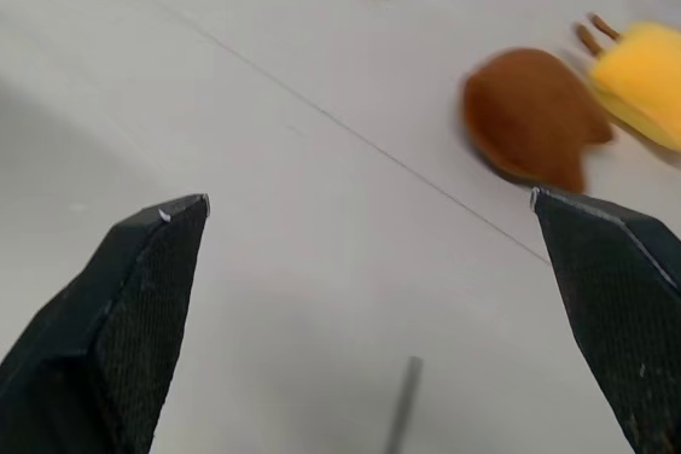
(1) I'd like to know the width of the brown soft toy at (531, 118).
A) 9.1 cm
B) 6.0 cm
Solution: A)
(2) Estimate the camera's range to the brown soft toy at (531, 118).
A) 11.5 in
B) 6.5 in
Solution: A)
